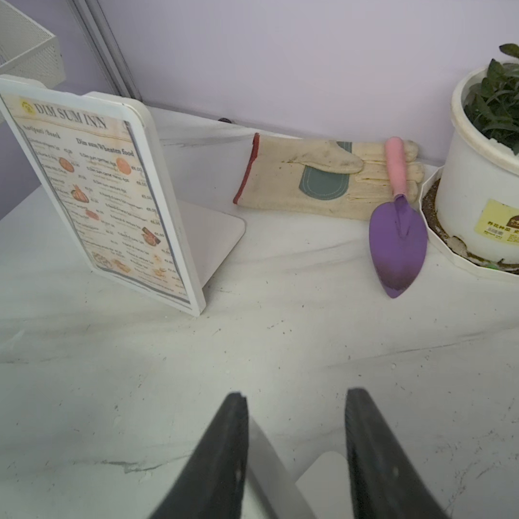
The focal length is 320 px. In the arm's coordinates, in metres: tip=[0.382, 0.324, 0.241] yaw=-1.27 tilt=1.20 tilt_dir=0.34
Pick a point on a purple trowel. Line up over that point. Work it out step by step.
Purple trowel: pixel (396, 236)
Spot straight below the gripper: (317, 490)
Offset right in the image ≈ 0.096 m
Offset up in the image ≈ 0.206 m
Image right, in the arm's axes = (cos(yaw), sin(yaw)) = (cos(-1.27), sin(-1.27)) = (0.296, -0.955)
Image up, in the arm's axes = (-sin(yaw), cos(yaw)) = (0.955, 0.296)
Move = offset right · image right + offset up · image up = 0.096 · (0.296, -0.955) + 0.206 · (0.955, 0.296) = (0.225, -0.031) m
New position = tip + move = (0.382, 0.324) + (0.225, -0.031) = (0.607, 0.293) m
Distance to move = √(0.225² + (-0.031)²) = 0.227 m
Lined up before moving (within 0.02 m)? 0.227 ≥ 0.02, so no
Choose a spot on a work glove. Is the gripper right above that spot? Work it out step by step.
Work glove: pixel (316, 176)
Spot straight below the gripper: (317, 490)
Offset right in the image ≈ 0.013 m
Offset up in the image ≈ 0.328 m
Image right, in the arm's axes = (cos(yaw), sin(yaw)) = (cos(-1.27), sin(-1.27)) = (0.296, -0.955)
Image up, in the arm's axes = (-sin(yaw), cos(yaw)) = (0.955, 0.296)
Move = offset right · image right + offset up · image up = 0.013 · (0.296, -0.955) + 0.328 · (0.955, 0.296) = (0.317, 0.085) m
New position = tip + move = (0.382, 0.324) + (0.317, 0.085) = (0.699, 0.409) m
Distance to move = √(0.317² + 0.085²) = 0.328 m
Lined up (within 0.02 m)? 0.328 ≥ 0.02, so no
